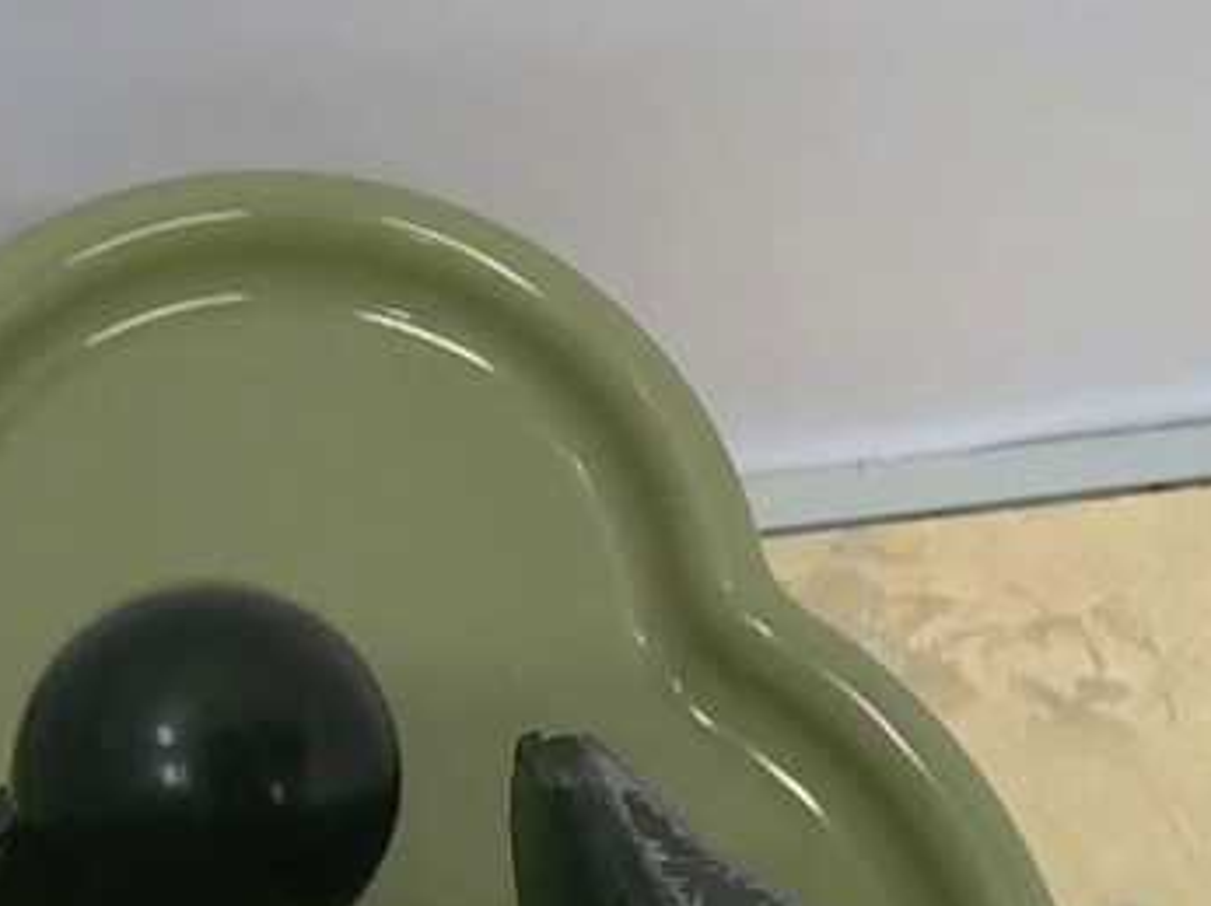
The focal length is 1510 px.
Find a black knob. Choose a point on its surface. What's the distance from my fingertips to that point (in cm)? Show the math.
Where the fingertips would meet: at (324, 766), depth ~ 14.8 cm
Black knob: at (211, 750), depth ~ 10.7 cm
Ahead = object depth - fingertip depth = 10.7 - 14.8 = -4.1 cm
Right of the fingertips ~ -0.6 cm
Down from the fingertips ~ -0.8 cm
Straight-line distance = sqrt(ahead**2 + right**2 + down**2) = sqrt((-4.1)**2 + (-0.6)**2 + (-0.8)**2) = 4.2 cm
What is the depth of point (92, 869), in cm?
11.1
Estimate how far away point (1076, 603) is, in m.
0.503
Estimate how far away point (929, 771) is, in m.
0.181
